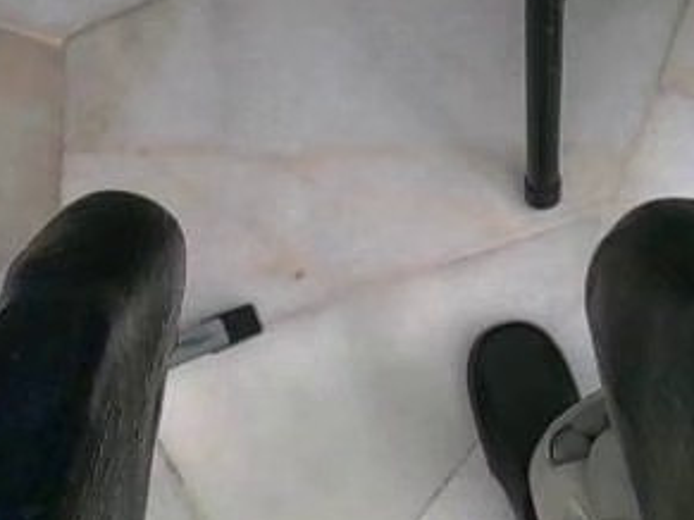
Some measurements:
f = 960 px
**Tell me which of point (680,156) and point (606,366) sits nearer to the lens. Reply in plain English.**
Between point (680,156) and point (606,366), the one that comes first in depth is point (606,366).

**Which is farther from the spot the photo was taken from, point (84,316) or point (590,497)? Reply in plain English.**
Comparing point (84,316) with point (590,497), the object at greater depth is point (590,497).

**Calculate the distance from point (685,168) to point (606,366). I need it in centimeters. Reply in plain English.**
Point (606,366) lies at a distance from point (685,168) of about 53.0 centimetres.

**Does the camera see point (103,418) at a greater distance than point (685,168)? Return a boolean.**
False

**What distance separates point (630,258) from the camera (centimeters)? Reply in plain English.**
The distance between the camera and point (630,258) comes out to 9.5 centimetres.

